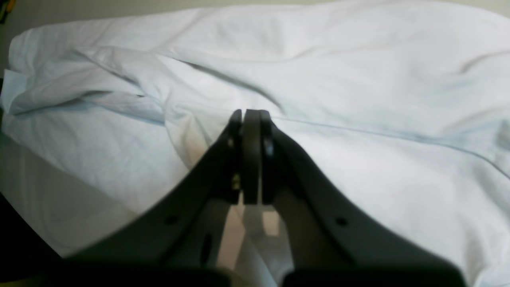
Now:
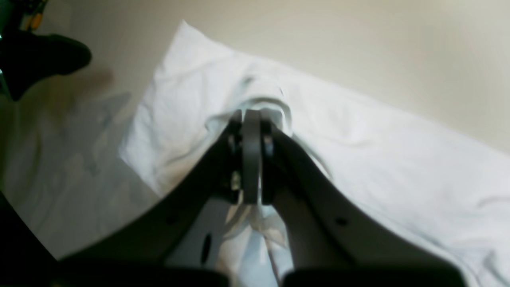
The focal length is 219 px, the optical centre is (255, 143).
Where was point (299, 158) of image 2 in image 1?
on the gripper
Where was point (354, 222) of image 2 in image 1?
on the gripper
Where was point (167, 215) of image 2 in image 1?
on the gripper
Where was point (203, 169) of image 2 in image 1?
on the gripper
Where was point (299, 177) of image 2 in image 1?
on the gripper
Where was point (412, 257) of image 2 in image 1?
on the gripper
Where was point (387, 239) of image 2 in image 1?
on the gripper
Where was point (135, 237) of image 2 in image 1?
on the gripper
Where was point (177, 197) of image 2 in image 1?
on the gripper
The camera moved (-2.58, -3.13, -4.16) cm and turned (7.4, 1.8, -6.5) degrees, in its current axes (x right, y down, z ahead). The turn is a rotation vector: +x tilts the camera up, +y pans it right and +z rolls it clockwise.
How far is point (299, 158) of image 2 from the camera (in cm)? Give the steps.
In image 1: it moves with the camera, so can't triangulate
Depth by eye: about 8.3 cm
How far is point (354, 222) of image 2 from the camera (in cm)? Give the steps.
In image 1: it moves with the camera, so can't triangulate
Depth by eye: about 5.7 cm
